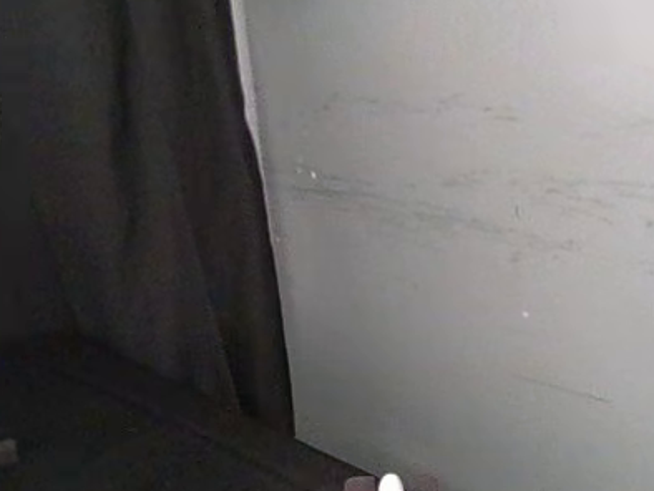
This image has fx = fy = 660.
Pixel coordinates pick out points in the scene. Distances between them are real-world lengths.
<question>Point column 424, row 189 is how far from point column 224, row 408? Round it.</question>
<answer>36 centimetres</answer>
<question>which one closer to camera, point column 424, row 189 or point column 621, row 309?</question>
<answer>Point column 621, row 309</answer>
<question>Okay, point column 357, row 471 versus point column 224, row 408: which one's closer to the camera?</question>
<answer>Point column 357, row 471</answer>
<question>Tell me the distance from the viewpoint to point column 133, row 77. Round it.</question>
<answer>89 centimetres</answer>
